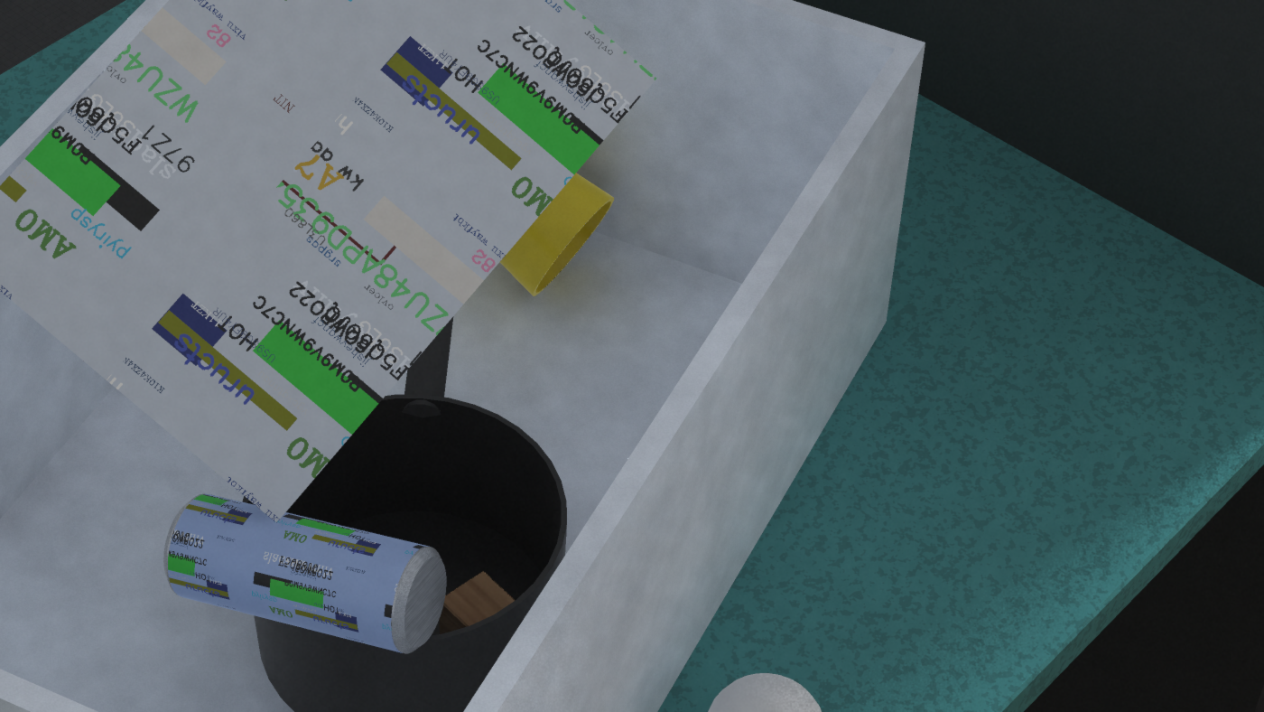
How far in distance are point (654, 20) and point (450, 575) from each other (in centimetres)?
34.1

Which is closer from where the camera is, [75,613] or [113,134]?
[113,134]

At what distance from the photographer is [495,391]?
1550 millimetres

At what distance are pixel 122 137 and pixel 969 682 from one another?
535 mm

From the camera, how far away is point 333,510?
1.46 metres

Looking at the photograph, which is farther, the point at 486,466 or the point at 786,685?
the point at 486,466

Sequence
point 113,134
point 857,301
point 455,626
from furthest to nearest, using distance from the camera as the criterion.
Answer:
point 857,301 → point 455,626 → point 113,134

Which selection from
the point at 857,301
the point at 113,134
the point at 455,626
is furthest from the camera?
the point at 857,301

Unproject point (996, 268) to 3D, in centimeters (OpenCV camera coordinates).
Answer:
(22.9, -5.5, 164.0)

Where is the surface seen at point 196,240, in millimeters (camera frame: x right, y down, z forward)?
(-215, -57, 1291)

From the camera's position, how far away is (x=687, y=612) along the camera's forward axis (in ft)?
4.54

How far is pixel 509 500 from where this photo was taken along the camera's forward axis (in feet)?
4.74

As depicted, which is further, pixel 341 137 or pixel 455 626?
pixel 455 626

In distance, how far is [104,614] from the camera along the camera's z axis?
1.43 m

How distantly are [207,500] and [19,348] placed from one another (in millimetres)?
193

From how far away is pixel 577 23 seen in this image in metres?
1.33

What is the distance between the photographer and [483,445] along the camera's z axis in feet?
4.68

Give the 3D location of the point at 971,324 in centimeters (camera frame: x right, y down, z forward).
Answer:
(20.9, -1.9, 160.5)

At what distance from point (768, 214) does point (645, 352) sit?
0.11 meters

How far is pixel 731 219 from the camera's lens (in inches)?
62.48

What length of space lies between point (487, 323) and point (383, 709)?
32.1cm

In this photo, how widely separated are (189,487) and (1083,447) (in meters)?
0.52

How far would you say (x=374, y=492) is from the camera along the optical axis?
1463 mm
